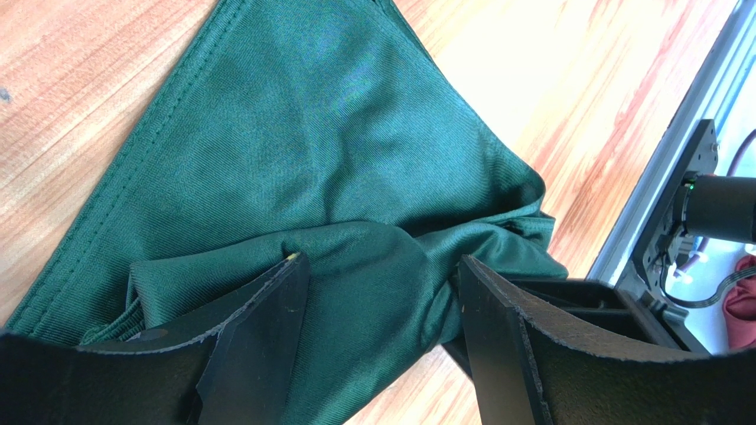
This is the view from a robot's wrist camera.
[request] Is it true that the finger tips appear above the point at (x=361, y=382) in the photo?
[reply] Yes.
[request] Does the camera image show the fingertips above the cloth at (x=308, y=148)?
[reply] No.
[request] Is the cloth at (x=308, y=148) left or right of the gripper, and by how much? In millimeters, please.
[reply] About 30 mm left.
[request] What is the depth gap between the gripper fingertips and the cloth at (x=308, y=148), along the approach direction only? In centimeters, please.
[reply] Approximately 3.8 cm.
